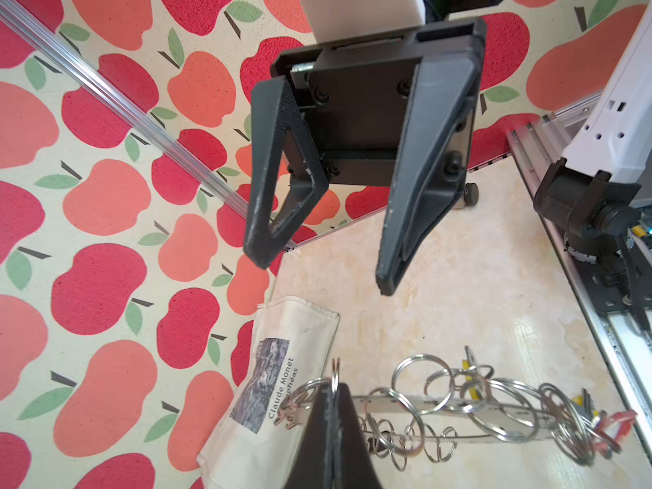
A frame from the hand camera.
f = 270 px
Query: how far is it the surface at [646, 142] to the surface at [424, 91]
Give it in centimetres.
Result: ~35.1 cm
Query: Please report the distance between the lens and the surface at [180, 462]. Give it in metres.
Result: ~0.606 m
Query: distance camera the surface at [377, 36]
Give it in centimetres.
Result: ~12.2 cm
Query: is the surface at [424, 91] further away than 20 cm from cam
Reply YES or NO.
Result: NO
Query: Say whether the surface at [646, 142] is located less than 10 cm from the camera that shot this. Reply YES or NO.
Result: NO
